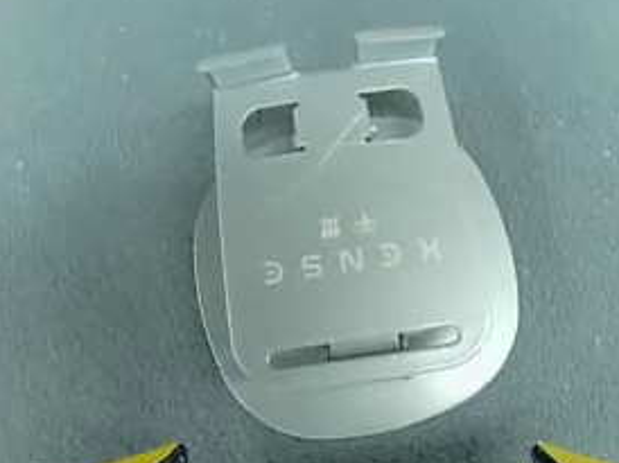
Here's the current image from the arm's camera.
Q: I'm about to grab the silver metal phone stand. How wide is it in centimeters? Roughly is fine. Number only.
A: 9
